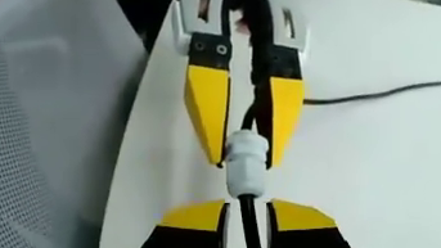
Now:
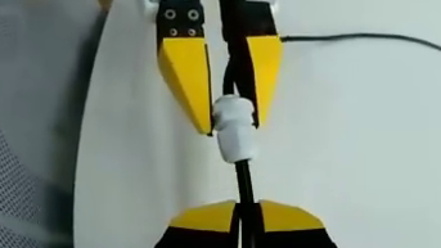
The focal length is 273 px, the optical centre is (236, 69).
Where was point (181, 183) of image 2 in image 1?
hidden
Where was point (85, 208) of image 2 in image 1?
[112, 236]
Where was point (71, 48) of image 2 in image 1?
[111, 87]
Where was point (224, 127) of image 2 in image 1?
moved
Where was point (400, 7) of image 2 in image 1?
[429, 55]
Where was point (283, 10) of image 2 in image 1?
[316, 62]
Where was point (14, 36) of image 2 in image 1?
[57, 68]
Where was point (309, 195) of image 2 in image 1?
hidden
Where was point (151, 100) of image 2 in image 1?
[186, 142]
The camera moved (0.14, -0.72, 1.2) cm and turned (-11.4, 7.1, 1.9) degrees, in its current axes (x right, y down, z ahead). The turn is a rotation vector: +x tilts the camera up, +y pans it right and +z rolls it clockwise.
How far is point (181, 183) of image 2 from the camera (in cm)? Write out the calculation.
Same point in image 1: hidden, so can't triangulate
Depth by eye ≈ 19.5 cm
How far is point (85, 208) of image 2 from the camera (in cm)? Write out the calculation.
Same point in image 1: (112, 236)
Lens distortion: too large to triangulate
Depth by eye ≈ 16.6 cm
